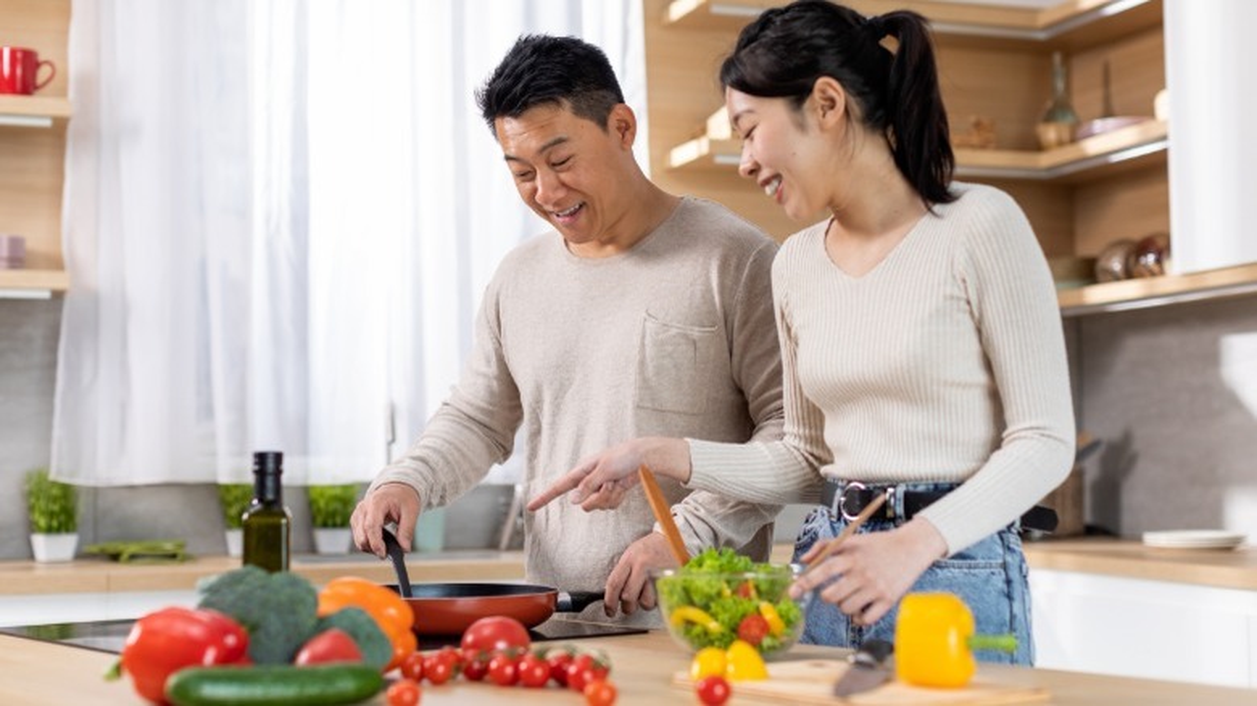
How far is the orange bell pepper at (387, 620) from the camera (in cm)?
171.5
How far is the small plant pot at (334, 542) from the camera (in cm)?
430.9
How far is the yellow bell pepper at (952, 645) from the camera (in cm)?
155.1
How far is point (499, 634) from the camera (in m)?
1.762
